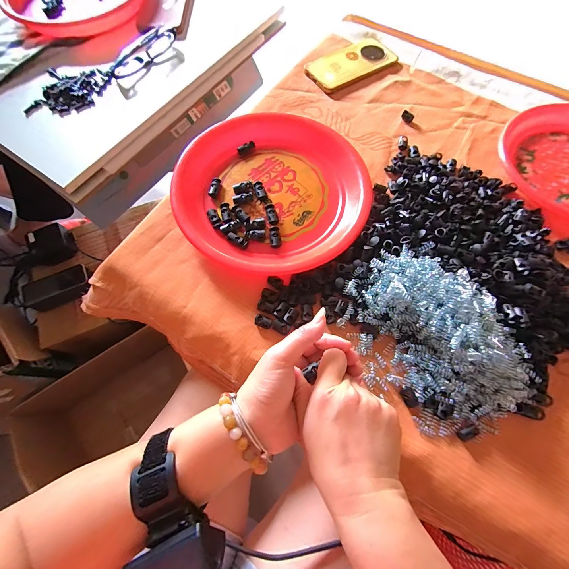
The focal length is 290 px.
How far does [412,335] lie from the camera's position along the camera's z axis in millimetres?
321

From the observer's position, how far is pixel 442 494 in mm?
284

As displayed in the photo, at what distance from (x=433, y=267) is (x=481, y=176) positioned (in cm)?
21.1

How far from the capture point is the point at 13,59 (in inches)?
18.17

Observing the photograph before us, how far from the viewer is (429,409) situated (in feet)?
0.994

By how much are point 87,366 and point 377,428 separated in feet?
2.192

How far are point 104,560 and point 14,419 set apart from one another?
1.960 ft

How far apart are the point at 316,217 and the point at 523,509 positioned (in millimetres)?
380

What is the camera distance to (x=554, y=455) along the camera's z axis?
295 mm

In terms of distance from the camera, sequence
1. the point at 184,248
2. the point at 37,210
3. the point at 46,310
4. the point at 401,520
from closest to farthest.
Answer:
1. the point at 401,520
2. the point at 184,248
3. the point at 46,310
4. the point at 37,210

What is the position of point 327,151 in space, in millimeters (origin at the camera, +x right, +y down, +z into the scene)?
(63, -195, 419)

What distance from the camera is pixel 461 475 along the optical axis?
11.25 inches

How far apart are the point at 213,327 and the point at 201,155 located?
0.246m

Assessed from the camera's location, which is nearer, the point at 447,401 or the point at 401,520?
the point at 401,520

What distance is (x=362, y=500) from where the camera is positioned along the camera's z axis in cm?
20.6

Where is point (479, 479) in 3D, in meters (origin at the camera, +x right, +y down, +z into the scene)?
(0.195, 0.195, 0.286)

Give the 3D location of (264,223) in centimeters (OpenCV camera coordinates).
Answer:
(-2.6, -8.0, 37.5)

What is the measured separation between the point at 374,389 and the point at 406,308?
0.095 meters

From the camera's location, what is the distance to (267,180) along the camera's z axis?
1.336ft

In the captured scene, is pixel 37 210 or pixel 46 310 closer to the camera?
pixel 46 310

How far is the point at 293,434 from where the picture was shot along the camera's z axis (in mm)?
251

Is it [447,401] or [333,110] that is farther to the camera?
[333,110]

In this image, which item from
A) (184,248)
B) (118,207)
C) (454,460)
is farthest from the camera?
(118,207)
